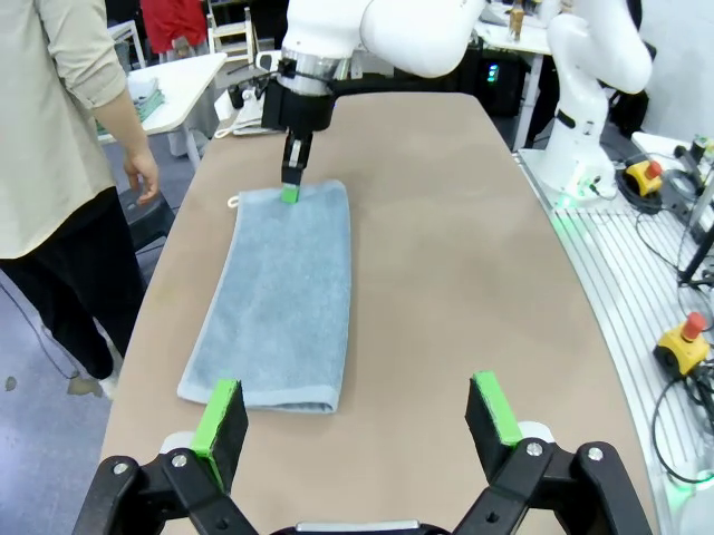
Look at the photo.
Input: Along the viewing direction, how far away is the light blue towel at pixel (280, 302), in metres?
Output: about 0.495m
Input: Depth reading at the person at pixel (56, 134), in metres?
Output: about 0.523m
Input: how far is it the person at pixel (56, 134) to the surface at (237, 56)
In metres, please.
Output: about 3.616m
